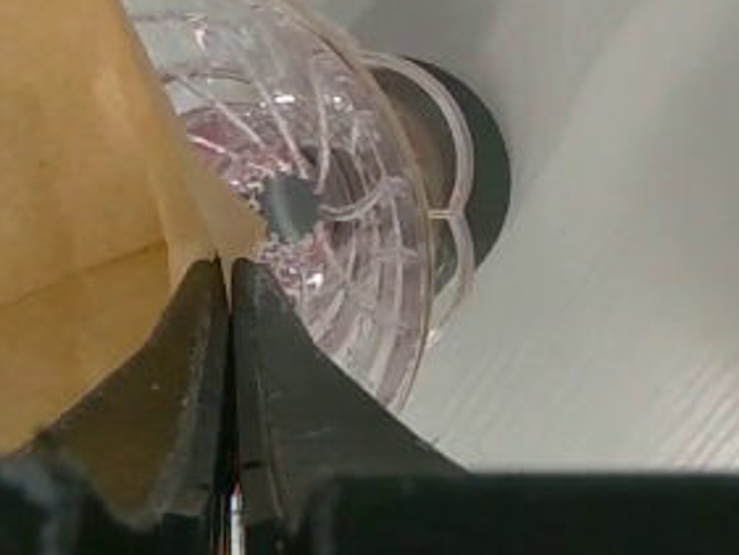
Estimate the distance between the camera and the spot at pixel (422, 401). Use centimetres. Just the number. 39.0
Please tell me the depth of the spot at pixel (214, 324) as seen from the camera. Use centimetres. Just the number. 11.5
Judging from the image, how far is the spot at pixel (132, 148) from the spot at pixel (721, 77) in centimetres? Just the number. 26.4
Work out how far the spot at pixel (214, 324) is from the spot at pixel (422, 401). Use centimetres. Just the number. 28.0
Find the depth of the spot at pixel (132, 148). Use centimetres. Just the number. 13.1
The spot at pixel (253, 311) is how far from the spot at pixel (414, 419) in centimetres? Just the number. 27.9
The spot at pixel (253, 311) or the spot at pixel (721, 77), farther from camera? spot at pixel (721, 77)
